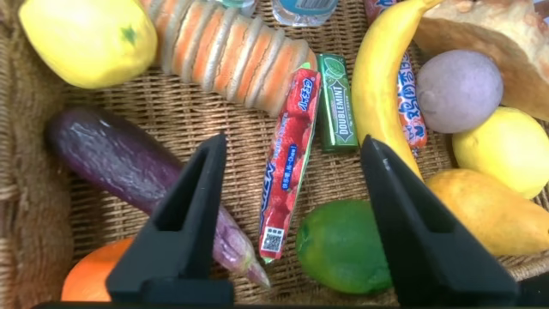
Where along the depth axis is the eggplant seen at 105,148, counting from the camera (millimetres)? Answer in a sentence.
The distance between the lens and the eggplant seen at 105,148 is 171 millimetres.

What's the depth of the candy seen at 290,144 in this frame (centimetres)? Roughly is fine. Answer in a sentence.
From the lens, the candy seen at 290,144 is about 20 centimetres away.

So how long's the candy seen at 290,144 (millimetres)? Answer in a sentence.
The length of the candy seen at 290,144 is about 139 millimetres.

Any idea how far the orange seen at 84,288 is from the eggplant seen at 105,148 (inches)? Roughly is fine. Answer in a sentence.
Between the orange seen at 84,288 and the eggplant seen at 105,148, the distance is 3 inches.

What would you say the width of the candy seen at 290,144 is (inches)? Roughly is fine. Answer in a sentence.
Edge to edge, the candy seen at 290,144 spans 1 inch.

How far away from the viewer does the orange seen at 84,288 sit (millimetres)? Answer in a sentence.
The range from the camera to the orange seen at 84,288 is 134 millimetres.

